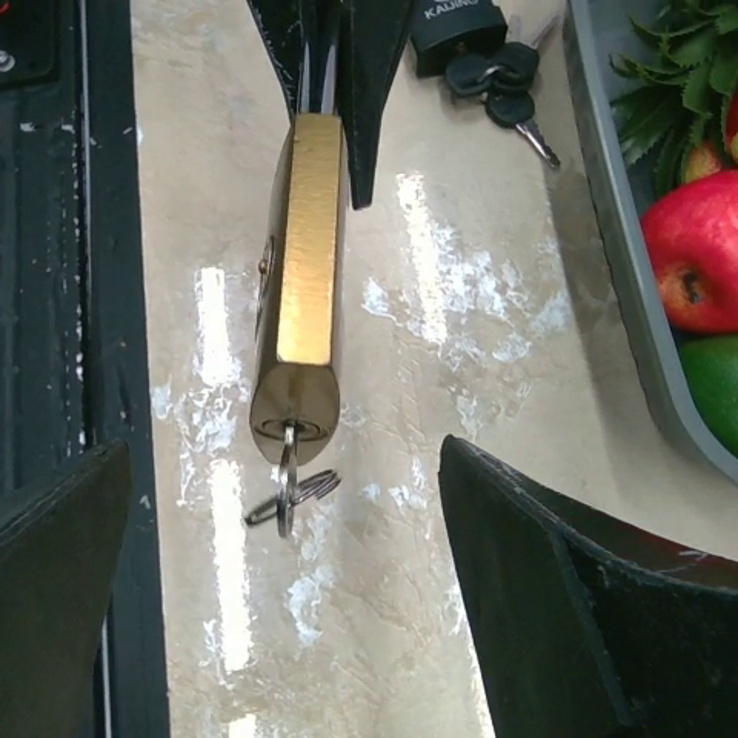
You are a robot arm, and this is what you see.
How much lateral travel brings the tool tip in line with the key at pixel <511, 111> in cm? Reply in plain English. My estimate is 13.6 centimetres to the right.
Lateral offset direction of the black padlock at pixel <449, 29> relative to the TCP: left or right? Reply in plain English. I'm going with right.
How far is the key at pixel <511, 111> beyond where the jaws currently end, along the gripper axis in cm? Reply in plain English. 27.6 centimetres forward.
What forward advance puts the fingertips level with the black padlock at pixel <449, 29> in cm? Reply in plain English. About 30.6 centimetres along the axis.
